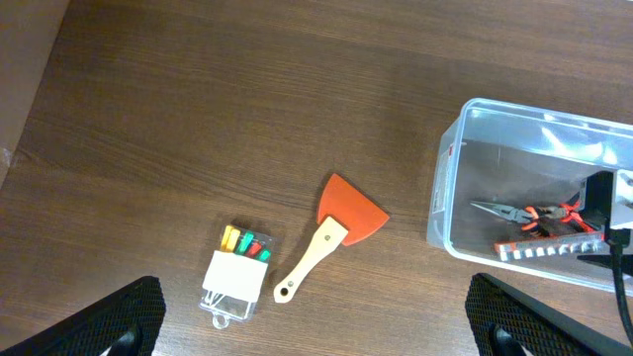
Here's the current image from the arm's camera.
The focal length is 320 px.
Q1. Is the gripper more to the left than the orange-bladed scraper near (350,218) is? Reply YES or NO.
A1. YES

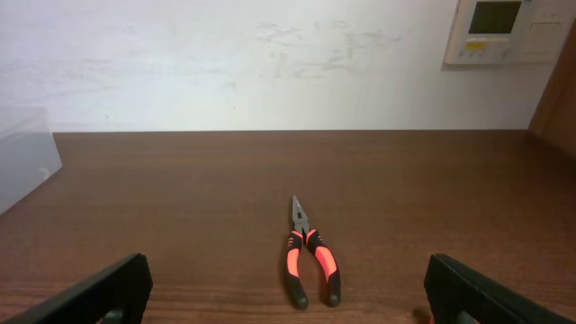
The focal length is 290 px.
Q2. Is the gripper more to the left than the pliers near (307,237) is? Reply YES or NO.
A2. YES

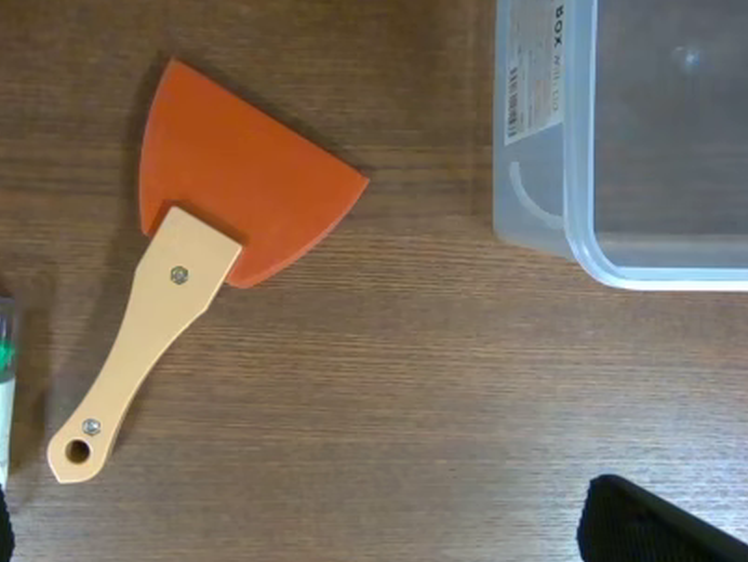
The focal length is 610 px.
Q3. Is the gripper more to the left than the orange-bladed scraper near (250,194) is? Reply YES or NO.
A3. NO

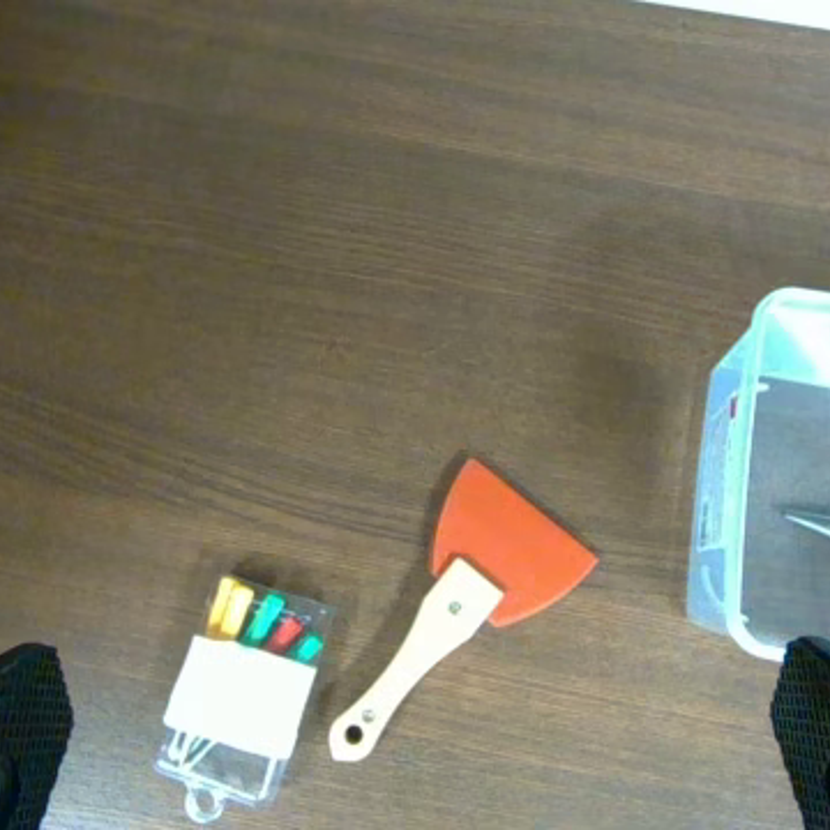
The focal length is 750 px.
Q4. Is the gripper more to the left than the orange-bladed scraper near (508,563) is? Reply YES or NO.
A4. YES

